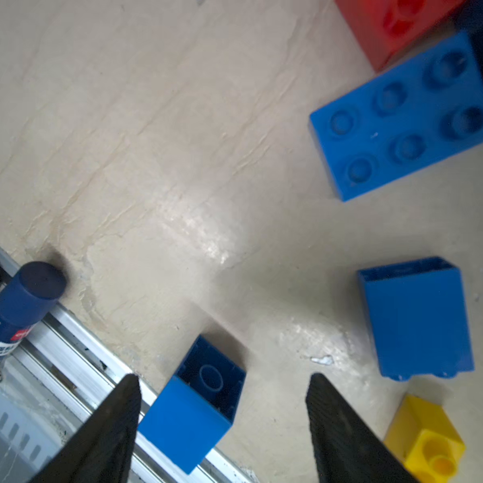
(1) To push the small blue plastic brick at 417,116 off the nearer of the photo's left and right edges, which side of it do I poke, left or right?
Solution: Left.
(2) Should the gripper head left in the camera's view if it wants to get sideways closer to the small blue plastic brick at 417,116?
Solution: No.
